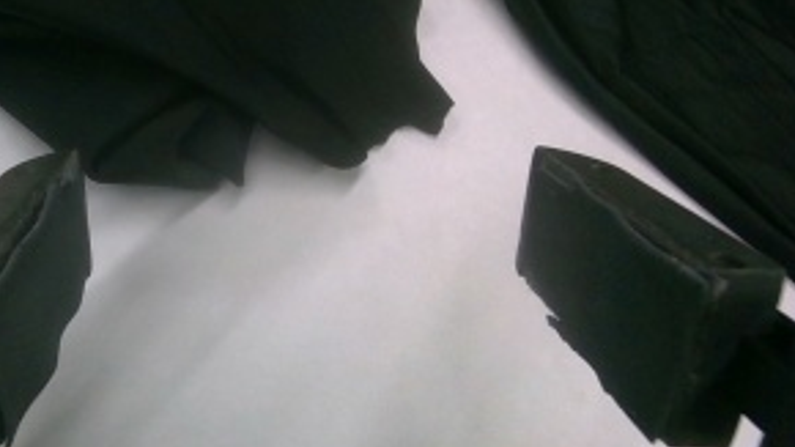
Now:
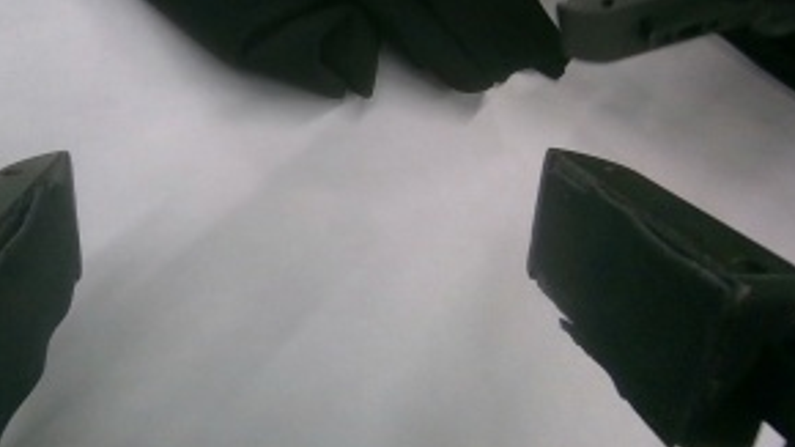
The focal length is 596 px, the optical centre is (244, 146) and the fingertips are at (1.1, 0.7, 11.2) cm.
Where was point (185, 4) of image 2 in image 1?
[37, 106]
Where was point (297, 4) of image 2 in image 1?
[151, 104]
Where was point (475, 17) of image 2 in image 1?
[349, 88]
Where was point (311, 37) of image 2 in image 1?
[170, 136]
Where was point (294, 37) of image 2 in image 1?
[152, 139]
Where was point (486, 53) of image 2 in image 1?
[361, 120]
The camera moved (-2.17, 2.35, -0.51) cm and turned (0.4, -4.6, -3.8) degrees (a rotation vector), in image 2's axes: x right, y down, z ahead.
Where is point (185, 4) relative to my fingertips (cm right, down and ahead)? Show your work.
Same point in image 1: (37, 106)
Lens distortion: small
Corrected for the turn = (37, 106) rotated by (-0.4, 4.6, 3.8) degrees = (92, 99)
Parallax in y = 99 - 4 = 95 px
Pixels from centre = 99 - 146 = -47 px
Depth = (focal length * move down - pixels from centre * move ahead) / parallax = (596 * 2.35 - (-47) * (-0.51)) / 95 = (1400.6 - 23.97) / 95 = 1376.63 / 95 = 14.5 cm
Right of the camera = (x - centre x) * depth / focal length = (185 - 244) * 14.5 / 596 = -1.4 cm
Down from the camera = (y - centre y) * depth / focal length = (4 - 146) * 14.5 / 596 = -3.5 cm
Offset = (right, down, depth) - fingertips = (-1.4, -3.5, 14.5) - (1.1, 0.7, 11.2) = (-2.5, -4.2, 3.3) cm
Between the fingers? no
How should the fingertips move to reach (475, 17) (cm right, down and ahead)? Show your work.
Same point in image 1: (349, 88)
Lens distortion: small
Corrected for the turn = (349, 88) rotated by (-0.4, 4.6, 3.8) degrees = (403, 100)
Parallax in y = 100 - 17 = 83 px
Pixels from centre = 100 - 146 = -46 px
Depth = (focal length * move down - pixels from centre * move ahead) / parallax = (596 * 2.35 - (-46) * (-0.51)) / 83 = (1400.6 - 23.46) / 83 = 1377.14 / 83 = 16.6 cm
Right of the camera = (x - centre x) * depth / focal length = (475 - 244) * 16.6 / 596 = 6.4 cm
Down from the camera = (y - centre y) * depth / focal length = (17 - 146) * 16.6 / 596 = -3.6 cm
Offset = (right, down, depth) - fingertips = (6.4, -3.6, 16.6) - (1.1, 0.7, 11.2) = (5.3, -4.3, 5.4) cm
Between the fingers? no
